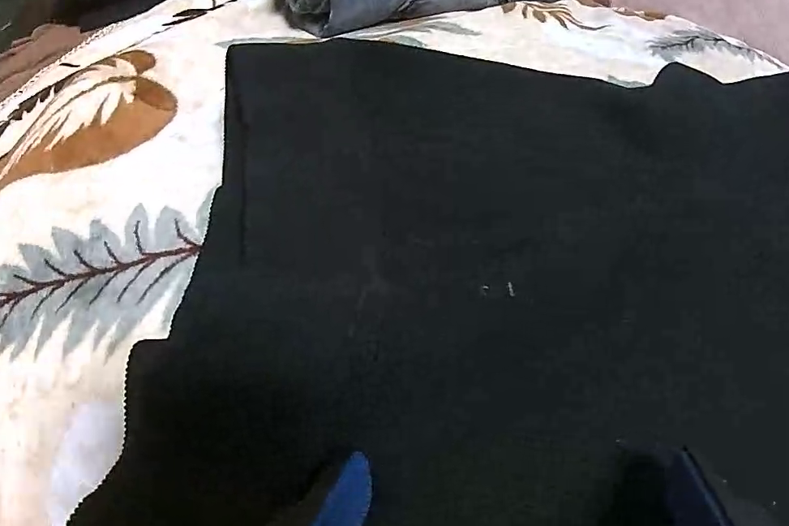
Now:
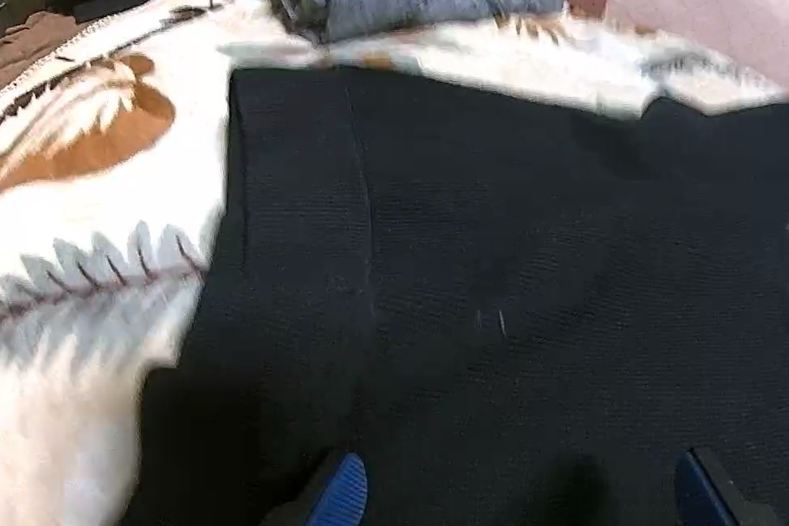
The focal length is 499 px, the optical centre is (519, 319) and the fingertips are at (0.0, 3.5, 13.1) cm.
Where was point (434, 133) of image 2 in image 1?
[439, 105]
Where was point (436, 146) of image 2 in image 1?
[442, 116]
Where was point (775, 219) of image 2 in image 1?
out of view
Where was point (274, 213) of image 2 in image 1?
[274, 192]
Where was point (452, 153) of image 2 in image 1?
[458, 123]
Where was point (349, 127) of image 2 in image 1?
[352, 105]
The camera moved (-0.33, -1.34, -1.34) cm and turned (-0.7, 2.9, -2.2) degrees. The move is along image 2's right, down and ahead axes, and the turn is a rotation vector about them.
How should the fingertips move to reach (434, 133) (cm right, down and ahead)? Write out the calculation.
Match in image 1: (439, 105)
Lens distortion: too large to triangulate
Estimated depth ≈ 21.6 cm
Right of the camera ≈ -3.9 cm
Down from the camera ≈ -8.5 cm
From the fingertips = (right, down, depth) − fingertips = (-3.9, -8.5, 21.6) − (0.0, 3.5, 13.1) = (-3.9, -12.0, 8.5) cm
Would closing now pinch that exact spot? no
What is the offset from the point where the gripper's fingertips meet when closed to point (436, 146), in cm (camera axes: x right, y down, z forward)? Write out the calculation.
Match in image 1: (442, 116)
Lens distortion: too large to triangulate
Estimated depth ≈ 21.1 cm
Right of the camera ≈ -3.7 cm
Down from the camera ≈ -7.7 cm
From the fingertips = (right, down, depth) − fingertips = (-3.7, -7.7, 21.1) − (0.0, 3.5, 13.1) = (-3.7, -11.2, 8.0) cm
Would closing now pinch that exact spot? no
